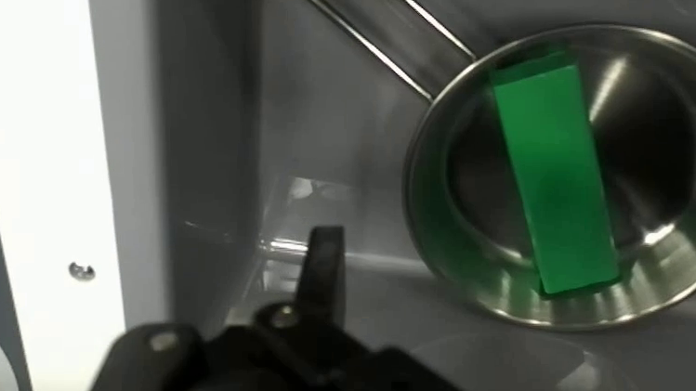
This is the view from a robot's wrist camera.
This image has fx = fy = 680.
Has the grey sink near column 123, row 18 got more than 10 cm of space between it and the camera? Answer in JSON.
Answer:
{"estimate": true}
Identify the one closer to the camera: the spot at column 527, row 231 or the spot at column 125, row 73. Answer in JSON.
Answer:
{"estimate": "spot at column 125, row 73"}
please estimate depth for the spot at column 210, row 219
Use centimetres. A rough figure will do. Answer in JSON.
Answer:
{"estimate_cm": 24}
